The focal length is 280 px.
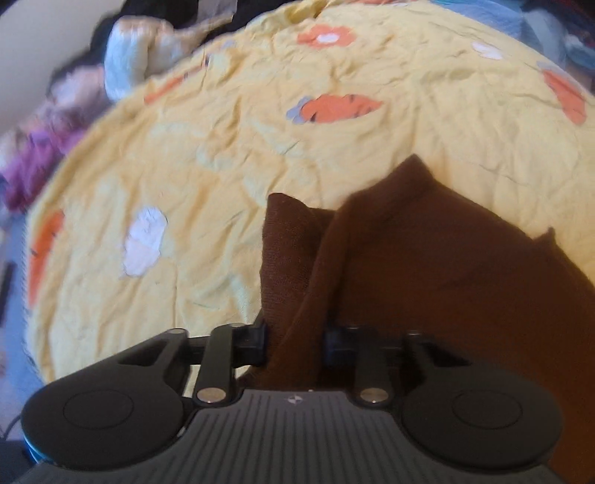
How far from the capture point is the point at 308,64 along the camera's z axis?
11.94 inches

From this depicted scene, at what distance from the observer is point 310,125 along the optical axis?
0.250 metres

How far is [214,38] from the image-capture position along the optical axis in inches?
17.35

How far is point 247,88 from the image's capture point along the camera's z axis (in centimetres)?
30.6

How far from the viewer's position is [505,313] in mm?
125

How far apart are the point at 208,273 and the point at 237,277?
0.084 feet

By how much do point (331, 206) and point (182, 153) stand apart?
185 mm

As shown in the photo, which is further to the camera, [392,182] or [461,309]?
[392,182]

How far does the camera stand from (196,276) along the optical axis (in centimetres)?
21.0

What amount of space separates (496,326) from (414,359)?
9.6cm

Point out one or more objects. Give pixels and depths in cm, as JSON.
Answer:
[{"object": "yellow bedspread", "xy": [208, 156], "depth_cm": 26.5}, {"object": "yellow flowered sheet", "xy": [231, 156], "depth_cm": 25.6}]

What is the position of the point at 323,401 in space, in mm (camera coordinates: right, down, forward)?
(7, 36, 58)

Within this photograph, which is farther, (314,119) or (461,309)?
(314,119)

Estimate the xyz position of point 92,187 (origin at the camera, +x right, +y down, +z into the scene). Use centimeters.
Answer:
(-27.7, -8.5, 29.7)

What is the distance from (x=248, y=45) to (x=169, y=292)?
1.319 feet

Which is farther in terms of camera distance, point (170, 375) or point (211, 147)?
point (211, 147)

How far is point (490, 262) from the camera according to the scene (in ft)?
0.455

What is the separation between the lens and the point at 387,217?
16.4 cm
